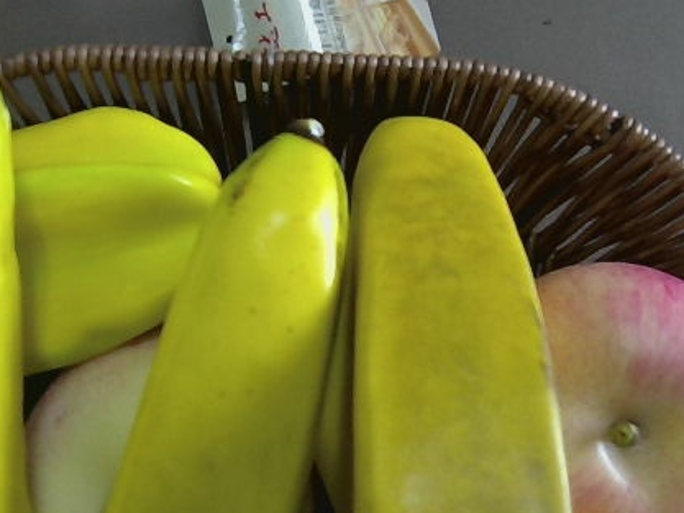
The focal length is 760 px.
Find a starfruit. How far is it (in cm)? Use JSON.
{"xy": [109, 249], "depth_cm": 18.5}
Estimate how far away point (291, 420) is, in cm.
14.4
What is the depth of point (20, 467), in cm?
16.7
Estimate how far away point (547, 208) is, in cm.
23.9
